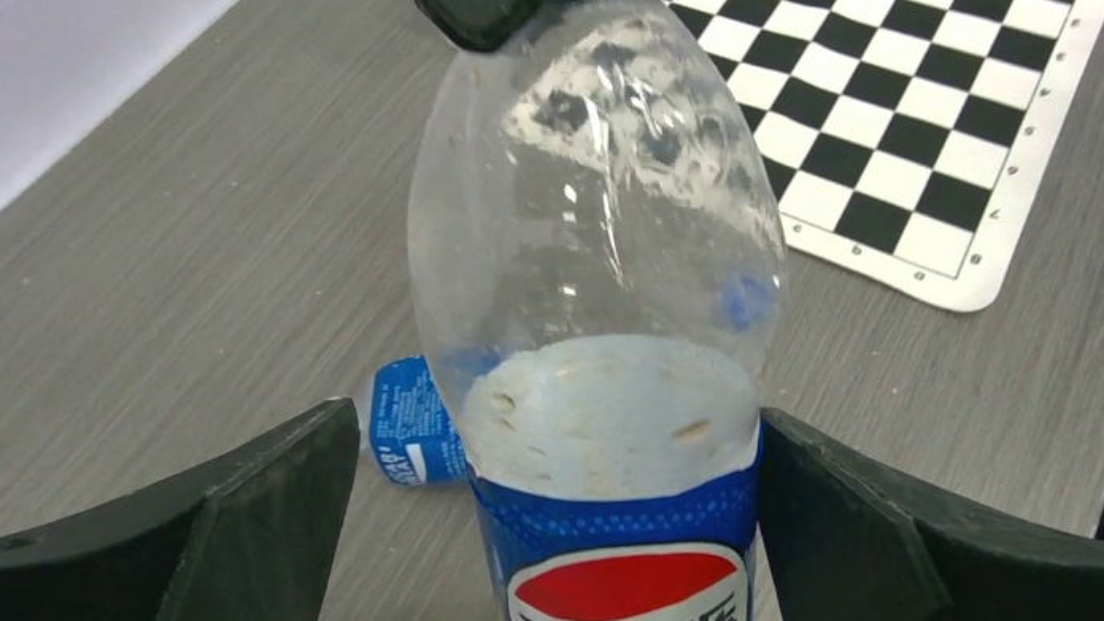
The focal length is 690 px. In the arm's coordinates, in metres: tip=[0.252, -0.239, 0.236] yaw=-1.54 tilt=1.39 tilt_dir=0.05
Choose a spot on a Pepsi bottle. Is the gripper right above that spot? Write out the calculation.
Pepsi bottle: pixel (596, 216)
Going straight down, the gripper lands at: (545, 418)
Error right in the image ≈ 0.016 m
Error up in the image ≈ 0.001 m
Image right, in the arm's axes = (cos(yaw), sin(yaw)) = (cos(-1.54), sin(-1.54)) = (0.031, -1.000)
Image up, in the arm's axes = (-sin(yaw), cos(yaw)) = (1.000, 0.031)
Move = error right * image right + error up * image up = 0.016 * (0.031, -1.000) + 0.001 * (1.000, 0.031) = (0.001, -0.016) m
Goal = tip + move = (0.252, -0.239) + (0.001, -0.016) = (0.253, -0.255) m
Length of the move = sqrt(0.001^2 + (-0.016)^2) = 0.016 m
Lined up (within 0.02 m)? 0.016 < 0.02, so yes
